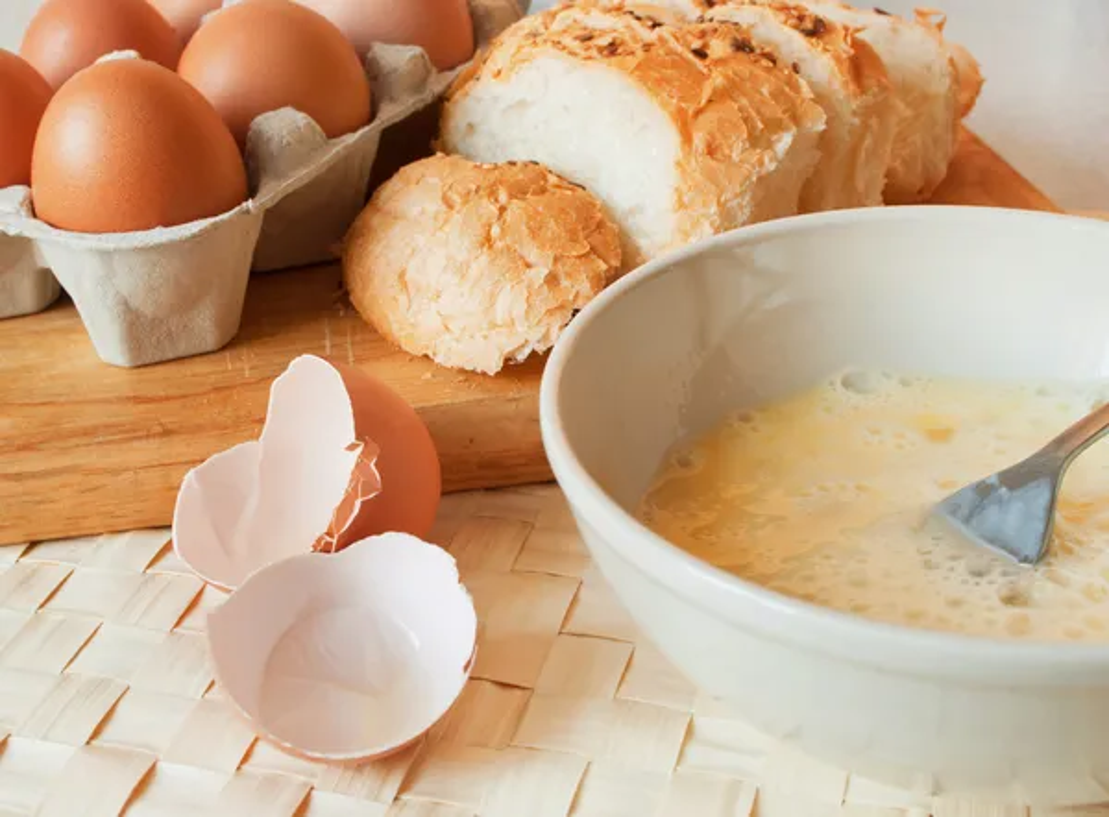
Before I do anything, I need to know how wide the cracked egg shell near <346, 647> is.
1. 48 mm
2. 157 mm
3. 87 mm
1
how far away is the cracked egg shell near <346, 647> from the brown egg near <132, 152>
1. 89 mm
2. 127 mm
2
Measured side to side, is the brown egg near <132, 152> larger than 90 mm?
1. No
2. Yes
1
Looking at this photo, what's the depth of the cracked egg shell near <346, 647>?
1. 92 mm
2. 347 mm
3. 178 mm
2
